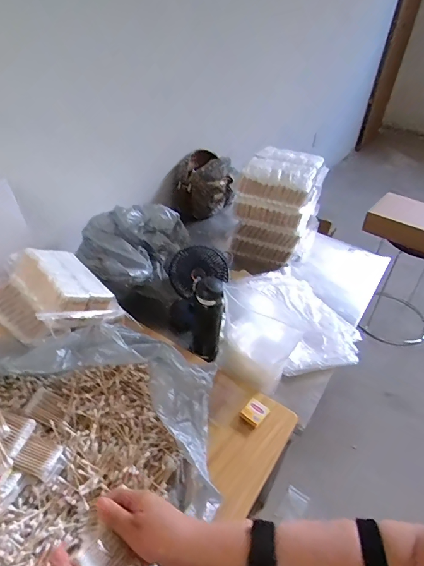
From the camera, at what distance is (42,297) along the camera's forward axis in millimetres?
729

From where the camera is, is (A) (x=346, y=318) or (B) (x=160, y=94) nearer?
(A) (x=346, y=318)

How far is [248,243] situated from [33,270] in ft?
2.27

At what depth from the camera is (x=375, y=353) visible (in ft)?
5.13

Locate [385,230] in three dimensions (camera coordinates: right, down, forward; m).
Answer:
(0.710, -0.216, 1.505)

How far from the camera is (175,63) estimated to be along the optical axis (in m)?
1.20

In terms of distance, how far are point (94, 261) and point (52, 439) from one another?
487 millimetres

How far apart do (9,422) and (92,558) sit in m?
0.28

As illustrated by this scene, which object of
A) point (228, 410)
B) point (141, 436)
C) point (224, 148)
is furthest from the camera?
point (224, 148)

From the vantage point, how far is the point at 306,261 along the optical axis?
1.41 meters

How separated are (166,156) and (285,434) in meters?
1.26

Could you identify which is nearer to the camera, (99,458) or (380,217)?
(99,458)

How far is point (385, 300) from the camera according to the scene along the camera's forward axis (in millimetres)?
1865

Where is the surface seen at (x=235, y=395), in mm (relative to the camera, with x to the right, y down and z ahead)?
(47, 226, 741)

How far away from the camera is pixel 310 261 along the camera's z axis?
55.14 inches

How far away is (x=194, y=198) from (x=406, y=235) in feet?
2.81

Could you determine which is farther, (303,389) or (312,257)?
(312,257)

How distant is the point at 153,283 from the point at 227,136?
0.79m

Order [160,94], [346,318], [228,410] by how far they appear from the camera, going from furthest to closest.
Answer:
[160,94], [346,318], [228,410]

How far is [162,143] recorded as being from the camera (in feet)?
5.05

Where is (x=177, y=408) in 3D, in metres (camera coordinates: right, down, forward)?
(-0.059, 0.216, 0.633)

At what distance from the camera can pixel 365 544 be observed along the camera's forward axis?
1.198ft

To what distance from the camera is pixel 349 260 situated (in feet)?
4.77
